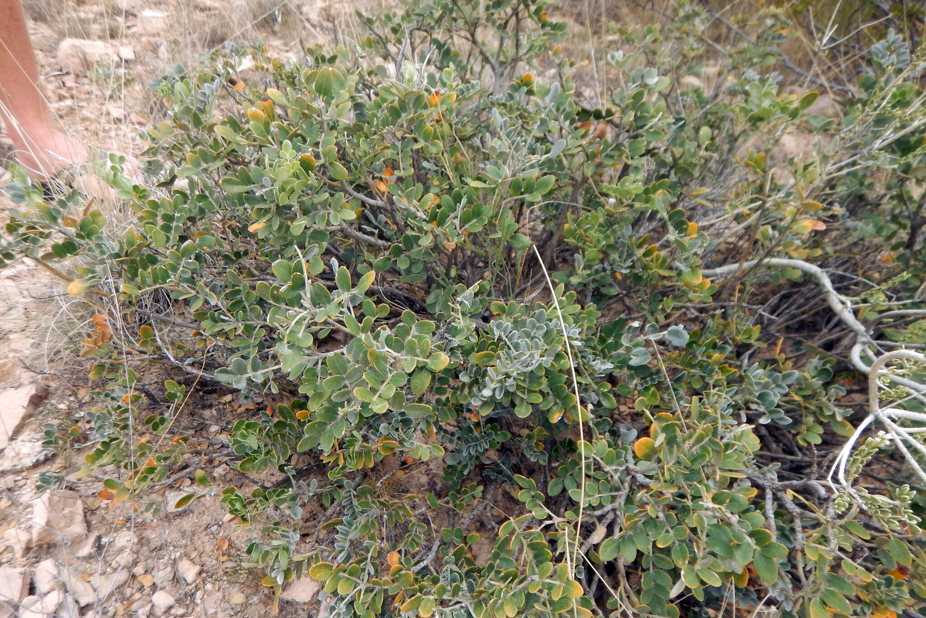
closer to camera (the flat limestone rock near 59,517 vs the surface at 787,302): The flat limestone rock near 59,517.
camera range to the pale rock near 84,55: 1120 millimeters.
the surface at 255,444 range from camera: 576 millimeters.
